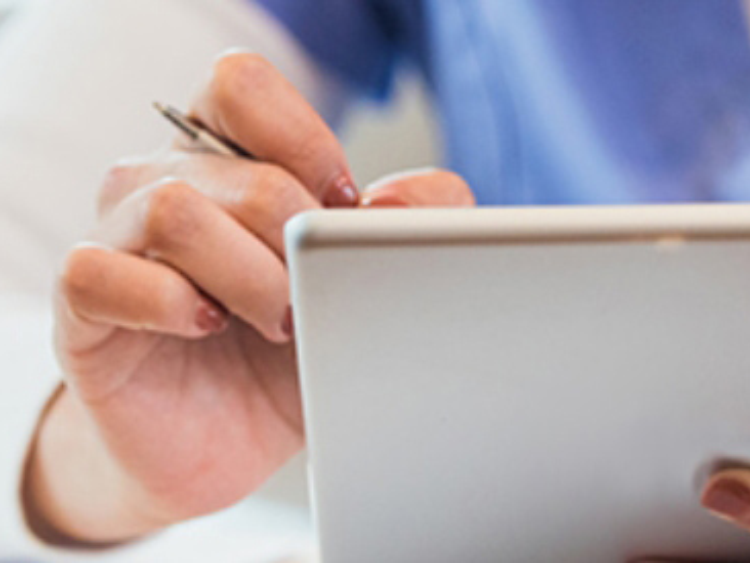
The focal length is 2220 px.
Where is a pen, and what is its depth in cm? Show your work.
Location: (199, 134)
Edges: (152, 103), (251, 156)
Span in pixels = sqrt((251 - 152)^2 + (156 - 103)^2) = 112 px
True span ≈ 3.8 cm
Depth = focal length * true span / span in pixels = 2220 * 3.8 / 112 = 75.3 cm
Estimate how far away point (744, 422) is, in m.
0.606
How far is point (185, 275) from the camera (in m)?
0.725
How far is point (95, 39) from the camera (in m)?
1.032
